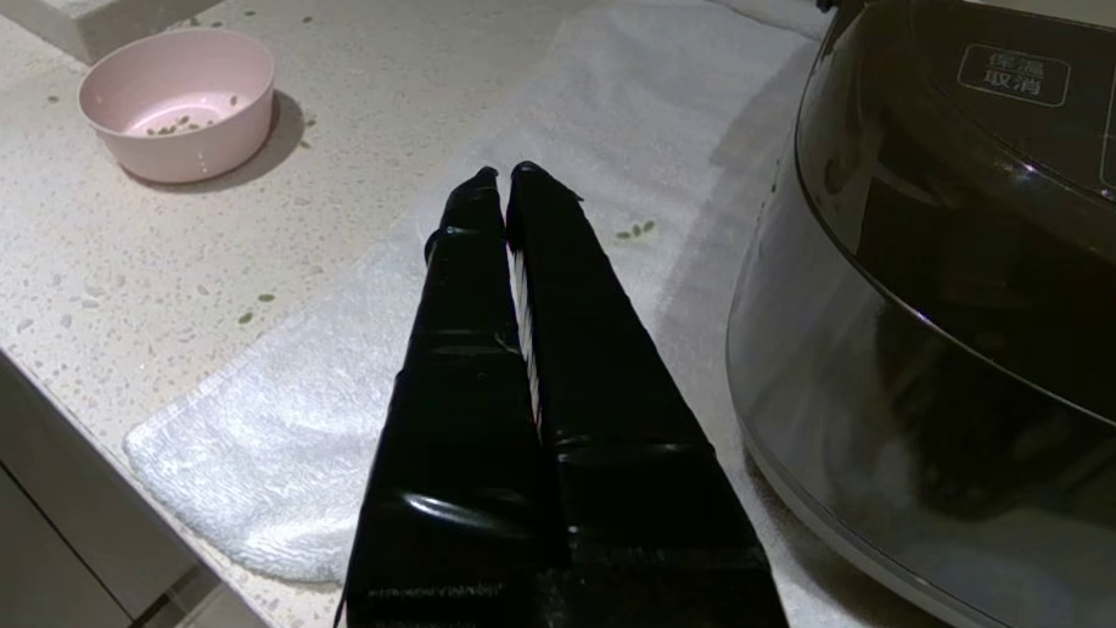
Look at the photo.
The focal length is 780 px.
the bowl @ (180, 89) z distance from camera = 0.532 metres
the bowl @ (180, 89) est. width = 0.119 metres
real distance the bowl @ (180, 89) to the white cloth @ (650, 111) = 0.317 metres
